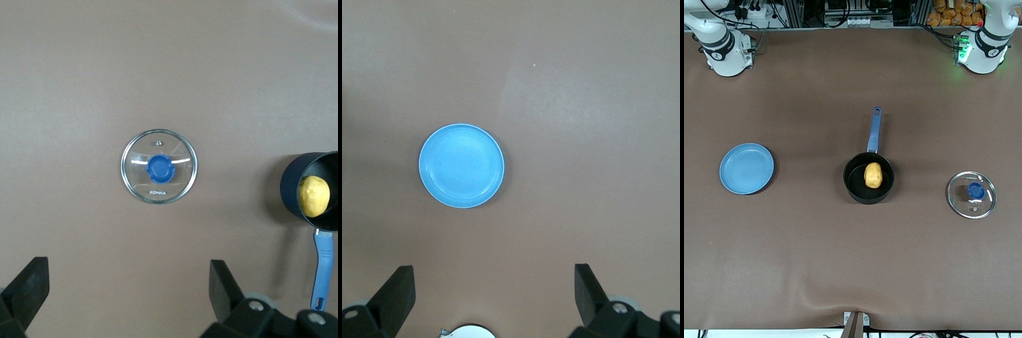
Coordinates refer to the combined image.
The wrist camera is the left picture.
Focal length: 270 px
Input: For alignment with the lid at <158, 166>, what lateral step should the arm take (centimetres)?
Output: Right: 3.5 centimetres
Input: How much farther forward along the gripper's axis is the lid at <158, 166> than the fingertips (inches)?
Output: 16.1 inches
